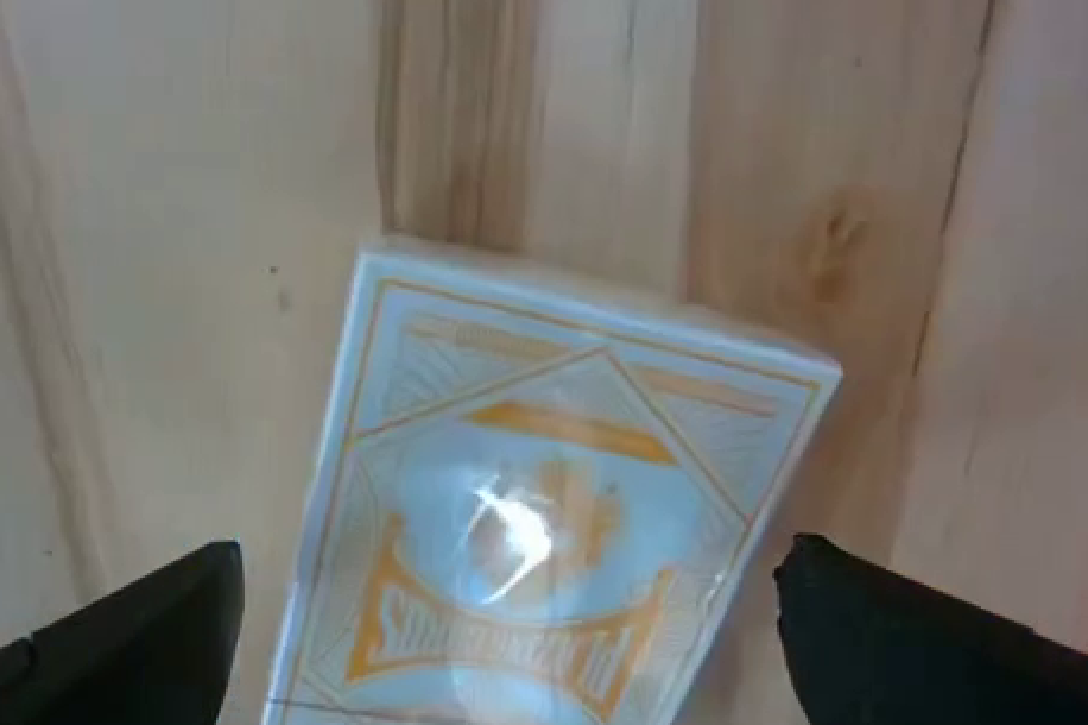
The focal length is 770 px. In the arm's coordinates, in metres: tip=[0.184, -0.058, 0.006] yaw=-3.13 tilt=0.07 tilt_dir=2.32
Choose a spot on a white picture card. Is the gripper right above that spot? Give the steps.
White picture card: at (538, 547)
Spot straight below the gripper: (506, 565)
Offset right in the picture ~ 0.005 m
Offset up in the picture ~ 0.003 m
Picture right, in the arm's axes = (cos(yaw), sin(yaw)) = (cos(-3.13), sin(-3.13)) = (-1.000, -0.012)
Picture up, in the arm's axes = (-sin(yaw), cos(yaw)) = (0.012, -1.000)
Move = offset right * picture right + offset up * picture up = 0.005 * (-1.000, -0.012) + 0.003 * (0.012, -1.000) = (-0.005, -0.003) m
Target = tip + move = (0.184, -0.058) + (-0.005, -0.003) = (0.179, -0.061) m
Distance to move = sqrt((-0.005)**2 + (-0.003)**2) = 0.006 m
Lined up (within 0.02 m)? 0.006 < 0.02, so yes
